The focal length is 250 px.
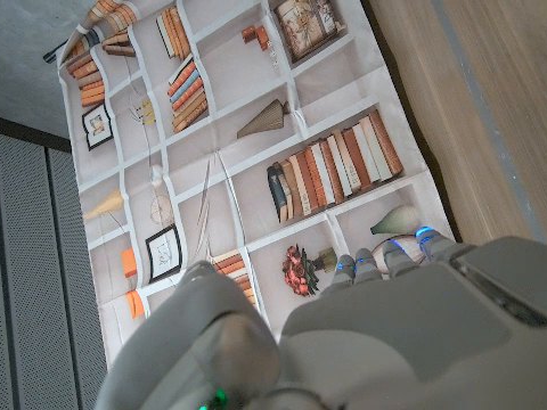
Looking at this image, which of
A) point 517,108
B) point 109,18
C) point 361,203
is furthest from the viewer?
point 109,18

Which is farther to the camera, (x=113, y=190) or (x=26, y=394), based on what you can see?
(x=26, y=394)

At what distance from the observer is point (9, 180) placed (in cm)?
124.5

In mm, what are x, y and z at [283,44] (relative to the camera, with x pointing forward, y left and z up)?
(595, -26, 335)

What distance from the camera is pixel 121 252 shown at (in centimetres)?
68.8

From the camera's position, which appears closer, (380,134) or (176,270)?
(380,134)

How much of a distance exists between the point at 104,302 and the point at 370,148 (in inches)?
28.78

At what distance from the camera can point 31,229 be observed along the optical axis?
1.236 metres

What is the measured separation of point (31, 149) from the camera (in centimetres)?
136.5

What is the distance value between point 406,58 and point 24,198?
159.5 centimetres

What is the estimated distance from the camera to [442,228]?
0.406m

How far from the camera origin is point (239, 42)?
2.075 ft

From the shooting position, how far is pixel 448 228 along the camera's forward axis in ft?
1.317

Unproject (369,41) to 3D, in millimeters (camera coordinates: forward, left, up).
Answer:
(502, -195, 300)

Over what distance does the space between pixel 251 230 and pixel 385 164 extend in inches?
11.73

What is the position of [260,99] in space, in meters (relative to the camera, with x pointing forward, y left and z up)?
(0.603, 0.027, 0.223)

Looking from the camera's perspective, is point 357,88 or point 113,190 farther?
point 113,190

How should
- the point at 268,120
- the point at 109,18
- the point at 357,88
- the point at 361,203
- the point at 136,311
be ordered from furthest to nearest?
the point at 109,18 → the point at 136,311 → the point at 268,120 → the point at 357,88 → the point at 361,203

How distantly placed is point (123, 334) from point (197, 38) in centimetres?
69.5

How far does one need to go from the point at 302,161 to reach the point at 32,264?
131.4cm

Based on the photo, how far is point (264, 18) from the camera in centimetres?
60.3

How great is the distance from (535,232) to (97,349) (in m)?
1.597

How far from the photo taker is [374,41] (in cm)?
49.6
